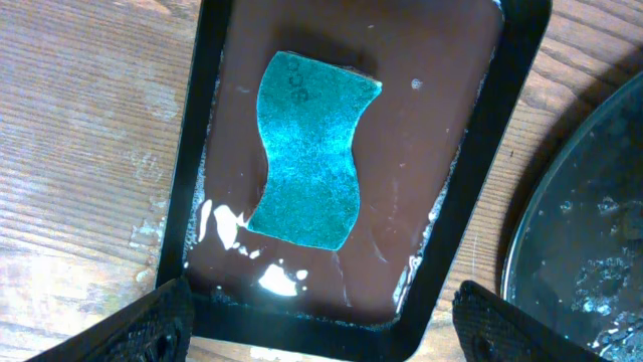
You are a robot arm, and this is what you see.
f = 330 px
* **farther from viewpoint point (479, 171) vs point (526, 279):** point (526, 279)
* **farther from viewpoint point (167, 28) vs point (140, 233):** point (140, 233)
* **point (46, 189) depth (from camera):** 22.6 cm
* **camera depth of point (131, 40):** 20.7 cm
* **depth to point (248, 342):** 23.0 cm
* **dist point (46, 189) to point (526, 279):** 37.1 cm
